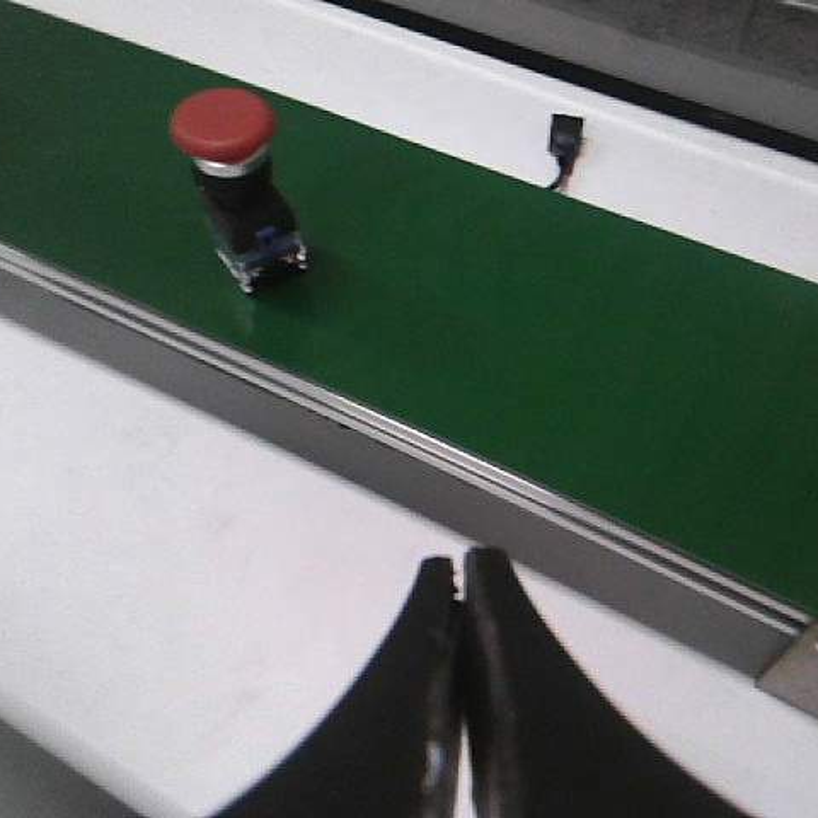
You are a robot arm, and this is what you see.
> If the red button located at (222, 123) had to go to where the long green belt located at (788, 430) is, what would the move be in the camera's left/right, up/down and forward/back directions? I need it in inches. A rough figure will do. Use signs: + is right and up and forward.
(+8, -4, +1)
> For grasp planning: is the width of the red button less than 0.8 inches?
no
